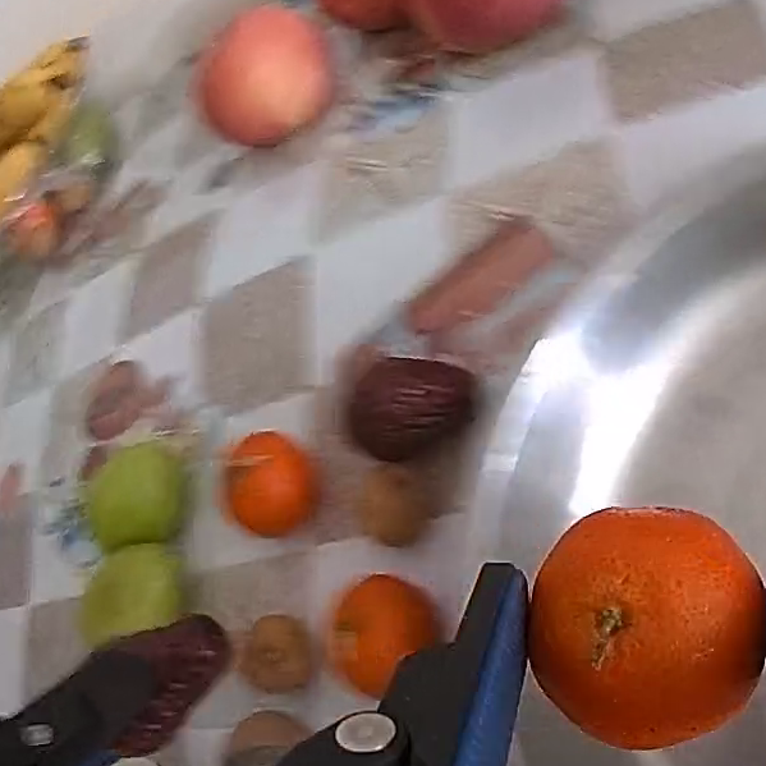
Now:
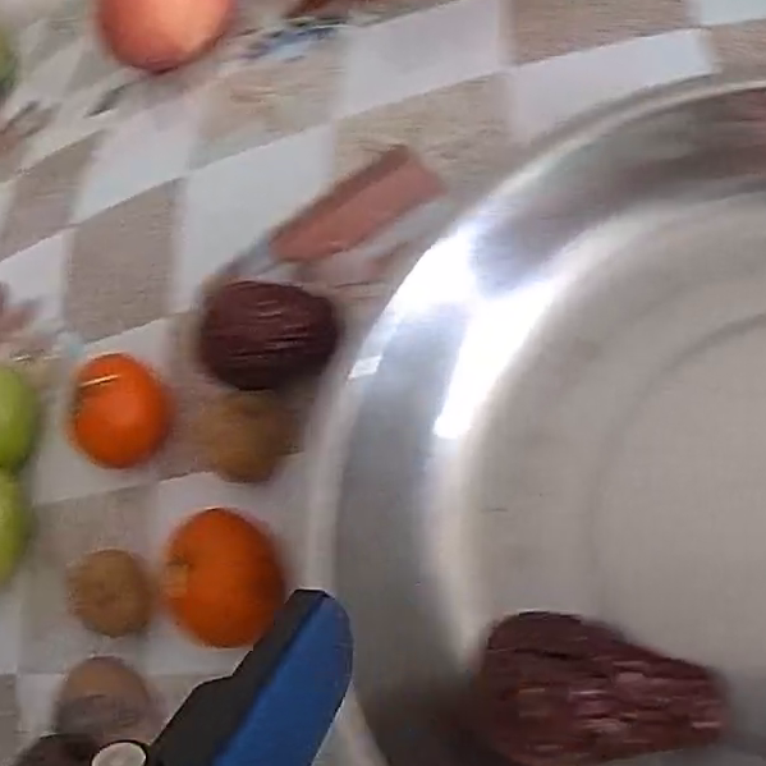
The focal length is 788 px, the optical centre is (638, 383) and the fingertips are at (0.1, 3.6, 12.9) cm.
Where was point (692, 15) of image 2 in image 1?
out of view
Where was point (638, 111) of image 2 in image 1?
[745, 176]
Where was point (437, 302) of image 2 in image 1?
[571, 377]
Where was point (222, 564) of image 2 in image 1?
[386, 626]
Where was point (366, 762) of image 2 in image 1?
out of view
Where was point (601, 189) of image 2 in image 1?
[714, 252]
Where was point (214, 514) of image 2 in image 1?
[376, 580]
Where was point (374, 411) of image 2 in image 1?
[520, 481]
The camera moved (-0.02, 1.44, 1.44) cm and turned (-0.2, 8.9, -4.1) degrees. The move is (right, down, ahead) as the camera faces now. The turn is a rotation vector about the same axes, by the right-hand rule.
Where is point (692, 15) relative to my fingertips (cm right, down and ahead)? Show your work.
In image 1: out of view, so can't triangulate
Depth by eye ≈ 24.2 cm
Right of the camera ≈ 1.8 cm
Down from the camera ≈ -12.3 cm
Offset = (right, down, depth) - fingertips = (1.8, -12.3, 24.2) - (0.1, 3.6, 12.9) = (1.7, -15.9, 11.3) cm
Between the fingers? no
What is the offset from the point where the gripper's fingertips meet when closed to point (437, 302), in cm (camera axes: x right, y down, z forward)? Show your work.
In image 1: (571, 377)
Lens distortion: small
Corrected for the turn = (571, 377) rotated by (0.2, -8.9, 4.1) degrees = (446, 365)
Shift in y = 365 - 302 = 63 px
Pixels from centre = 365 - 383 = -18 px
Depth = (focal length × move down - pixels from centre × move ahead) / shift = (788 × 1.44 - (-18) × 1.44) / 63 = (1134.72 - (-25.92)) / 63 = 1160.64 / 63 = 18.4 cm
Right of the camera ≈ -4.8 cm
Down from the camera ≈ -2.0 cm
Offset = (right, down, depth) - fingertips = (-4.8, -2.0, 18.4) - (0.1, 3.6, 12.9) = (-4.9, -5.6, 5.5) cm
Between the fingers? no
